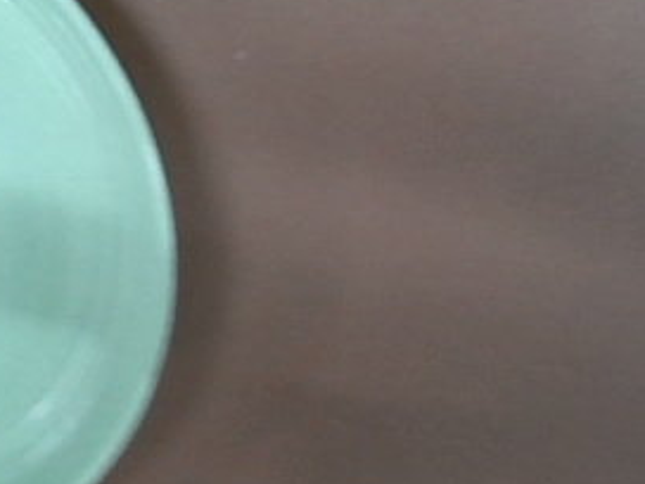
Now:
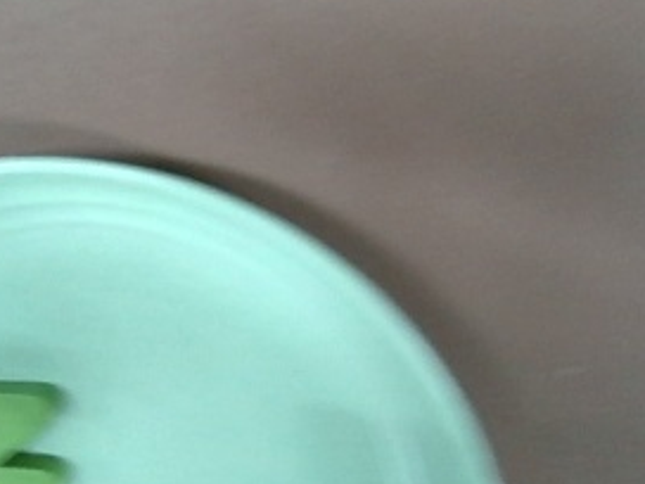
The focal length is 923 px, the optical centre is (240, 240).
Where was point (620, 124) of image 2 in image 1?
out of view
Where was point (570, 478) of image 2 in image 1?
[255, 169]
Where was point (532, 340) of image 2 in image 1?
[209, 34]
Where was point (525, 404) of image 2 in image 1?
[208, 97]
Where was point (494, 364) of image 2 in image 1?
[177, 59]
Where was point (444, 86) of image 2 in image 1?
out of view
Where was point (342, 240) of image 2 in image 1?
out of view
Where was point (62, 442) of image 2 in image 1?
out of view
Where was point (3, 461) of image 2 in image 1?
out of view
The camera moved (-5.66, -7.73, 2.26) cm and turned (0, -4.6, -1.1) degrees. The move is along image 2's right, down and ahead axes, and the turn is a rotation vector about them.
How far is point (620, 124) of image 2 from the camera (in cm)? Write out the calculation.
In image 1: out of view, so can't triangulate
Depth by eye ~ 20.1 cm
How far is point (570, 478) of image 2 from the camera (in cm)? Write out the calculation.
In image 1: (255, 169)
Lens distortion: small
Corrected for the turn = (255, 169) rotated by (0, 4.6, 1.1) degrees = (331, 170)
Shift in y = 170 - 478 = -308 px
Pixels from centre = 170 - 240 = -70 px
Depth = (focal length * move down - pixels from centre * move ahead) / shift = (923 * (-7.73) - (-70) * 2.26) / (-308) = (-7134.79 - (-158.2)) / (-308) = -6976.59 / (-308) = 22.7 cm
